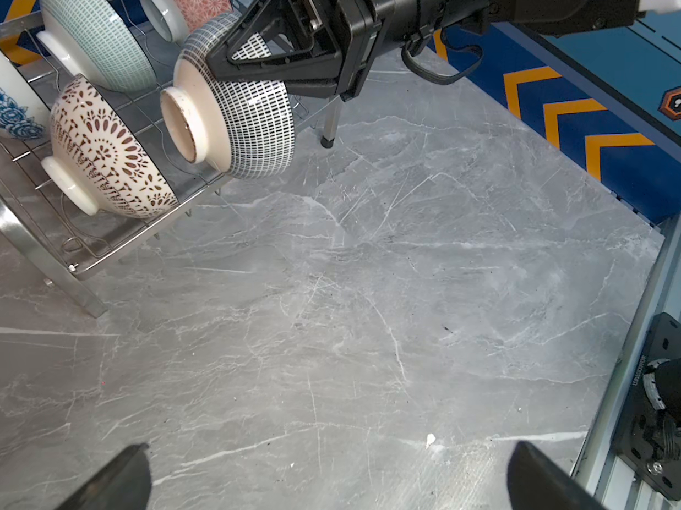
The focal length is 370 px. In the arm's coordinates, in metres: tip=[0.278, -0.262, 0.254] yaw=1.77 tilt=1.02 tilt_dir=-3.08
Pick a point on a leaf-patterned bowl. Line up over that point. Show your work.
Leaf-patterned bowl: pixel (99, 165)
Where the gripper would land: (266, 482)
Gap right in the picture ≈ -0.139 m
Gap up in the picture ≈ 0.175 m
Picture right, in the arm's axes = (cos(yaw), sin(yaw)) = (cos(1.77), sin(1.77)) = (-0.198, 0.980)
Picture up, in the arm's axes = (-sin(yaw), cos(yaw)) = (-0.980, -0.198)
Move = gap right × picture right + gap up × picture up = -0.139 × (-0.198, 0.980) + 0.175 × (-0.980, -0.198) = (-0.144, -0.171) m
Goal = tip + move = (0.278, -0.262) + (-0.144, -0.171) = (0.134, -0.433) m
Length of the move = √((-0.144)² + (-0.171)²) = 0.224 m
Lined up before moving (within 0.02 m)? 0.224 ≥ 0.02, so no
